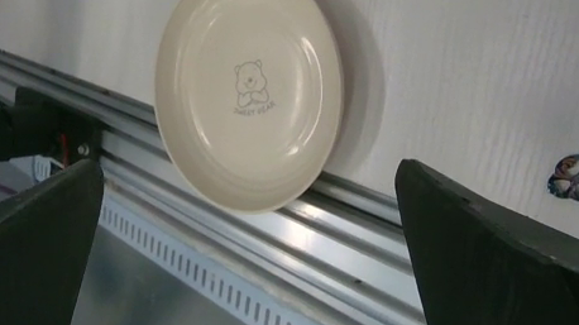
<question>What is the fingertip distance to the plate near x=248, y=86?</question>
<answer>The plate near x=248, y=86 lies roughly 27.3 cm from the fingertips.</answer>
